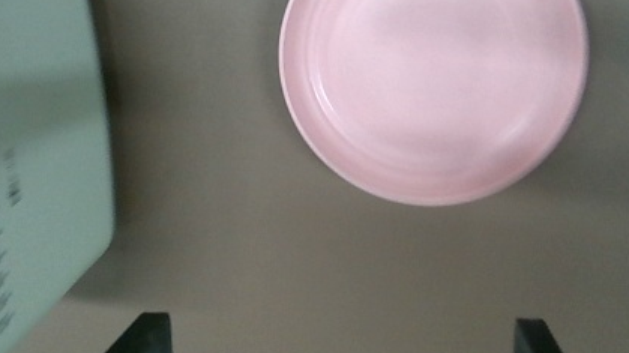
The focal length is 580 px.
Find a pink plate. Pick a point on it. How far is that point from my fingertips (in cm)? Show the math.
Where the fingertips would meet: at (343, 349), depth: about 16.4 cm
Pink plate: at (433, 47), depth: about 39.4 cm
Forward = object depth - fingertip depth = 39.4 - 16.4 = 23.0 cm
Right of the fingertips: about 4.6 cm
Down from the fingertips: about -11.8 cm
Straight-line distance = sqrt(forward^2 + right^2 + down^2) = sqrt(23.0^2 + 4.6^2 + (-11.8)^2) = 26.3 cm
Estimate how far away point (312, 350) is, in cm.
48.4
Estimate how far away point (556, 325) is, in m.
0.461
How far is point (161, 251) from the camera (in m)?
0.463
